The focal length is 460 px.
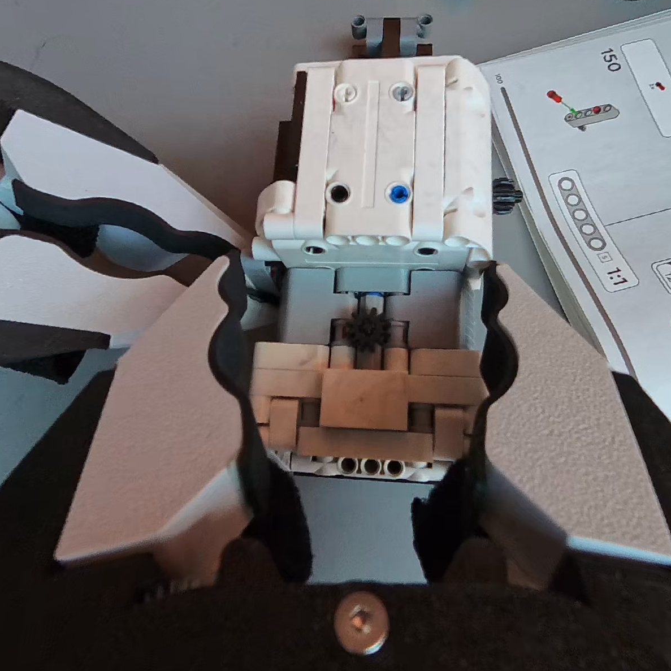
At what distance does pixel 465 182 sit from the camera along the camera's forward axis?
4.65 inches

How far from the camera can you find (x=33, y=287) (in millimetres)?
137

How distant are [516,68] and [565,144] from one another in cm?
4.6

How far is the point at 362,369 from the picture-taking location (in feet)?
0.446

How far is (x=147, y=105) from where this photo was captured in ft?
0.797

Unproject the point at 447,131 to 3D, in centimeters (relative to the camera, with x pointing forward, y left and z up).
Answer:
(12.1, -3.2, 5.7)

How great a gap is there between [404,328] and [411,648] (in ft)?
0.304

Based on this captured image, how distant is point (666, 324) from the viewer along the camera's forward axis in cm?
16.5

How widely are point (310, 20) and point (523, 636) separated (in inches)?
11.10

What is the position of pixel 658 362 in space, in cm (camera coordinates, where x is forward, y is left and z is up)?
(16.2, -12.1, -1.0)

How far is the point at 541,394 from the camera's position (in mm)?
82

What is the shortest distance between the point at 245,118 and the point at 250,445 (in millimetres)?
205

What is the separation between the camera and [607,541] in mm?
60

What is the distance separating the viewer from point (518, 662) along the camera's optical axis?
0.155ft

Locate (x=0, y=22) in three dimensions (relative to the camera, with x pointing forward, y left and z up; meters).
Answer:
(0.269, 0.192, 0.182)

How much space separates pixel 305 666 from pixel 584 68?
25.9 centimetres

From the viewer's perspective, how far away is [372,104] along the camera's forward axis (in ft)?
0.413

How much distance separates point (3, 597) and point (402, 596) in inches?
1.91
